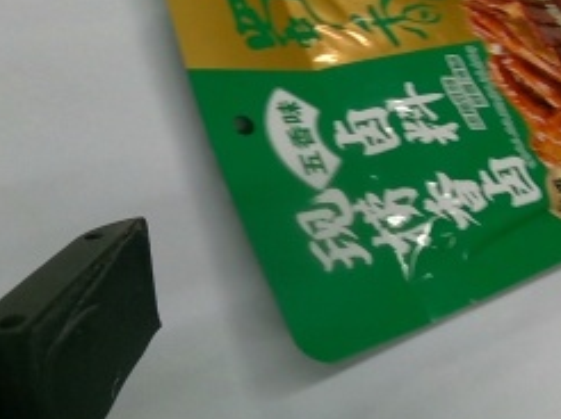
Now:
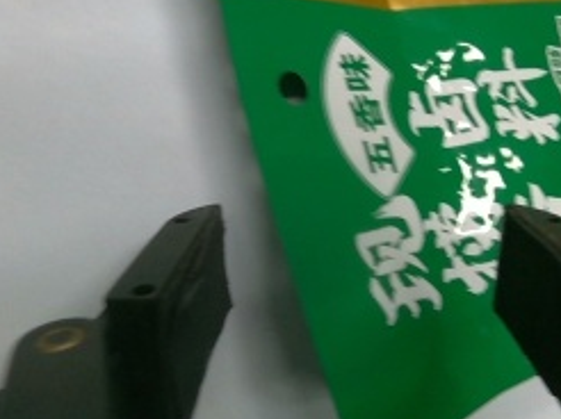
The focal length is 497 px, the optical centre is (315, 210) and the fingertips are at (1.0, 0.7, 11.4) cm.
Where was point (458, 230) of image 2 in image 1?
[383, 210]
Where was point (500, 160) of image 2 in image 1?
[411, 159]
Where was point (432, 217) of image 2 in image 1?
[359, 202]
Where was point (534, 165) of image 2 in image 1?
[440, 159]
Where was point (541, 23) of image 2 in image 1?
[435, 62]
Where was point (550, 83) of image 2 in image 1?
[448, 102]
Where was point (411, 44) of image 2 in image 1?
[331, 89]
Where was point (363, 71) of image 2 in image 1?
[296, 111]
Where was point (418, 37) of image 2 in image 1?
[336, 84]
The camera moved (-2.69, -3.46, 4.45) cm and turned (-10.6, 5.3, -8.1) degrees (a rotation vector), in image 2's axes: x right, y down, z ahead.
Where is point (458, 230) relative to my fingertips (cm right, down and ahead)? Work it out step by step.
Same point in image 1: (383, 210)
Lens distortion: small
With the camera's turn undone = (383, 210) rotated by (10.6, -5.3, 8.1) degrees = (343, 124)
Disparity in x = 343 - 458 = -115 px
Pixels from centre = 343 - 315 = 28 px
Depth = (focal length × move right - pixels from centre × move ahead) / disparity = (497 × (-2.69) - 28 × 4.45) / (-115) = (-1336.93 - 124.6) / (-115) = -1461.53 / (-115) = 12.7 cm
Right of the camera = (x - centre x) × depth / focal length = (458 - 315) × 12.7 / 497 = 3.7 cm
Down from the camera = (y - centre y) × depth / focal length = (230 - 210) × 12.7 / 497 = 0.5 cm
Offset = (right, down, depth) - fingertips = (3.7, 0.5, 12.7) - (1.0, 0.7, 11.4) = (2.7, -0.2, 1.3) cm
Between the fingers? maybe
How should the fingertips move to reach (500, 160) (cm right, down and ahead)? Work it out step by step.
Same point in image 1: (411, 159)
Lens distortion: small
With the camera's turn undone = (411, 159) rotated by (10.6, -5.3, 8.1) degrees = (379, 76)
Disparity in x = 379 - 500 = -121 px
Pixels from centre = 379 - 315 = 64 px
Depth = (focal length × move right - pixels from centre × move ahead) / disparity = (497 × (-2.69) - 64 × 4.45) / (-121) = (-1336.93 - 284.8) / (-121) = -1621.73 / (-121) = 13.4 cm
Right of the camera = (x - centre x) × depth / focal length = (500 - 315) × 13.4 / 497 = 5.0 cm
Down from the camera = (y - centre y) × depth / focal length = (160 - 210) × 13.4 / 497 = -1.3 cm
Offset = (right, down, depth) - fingertips = (5.0, -1.3, 13.4) - (1.0, 0.7, 11.4) = (4.0, -2.0, 2.0) cm
Between the fingers? no
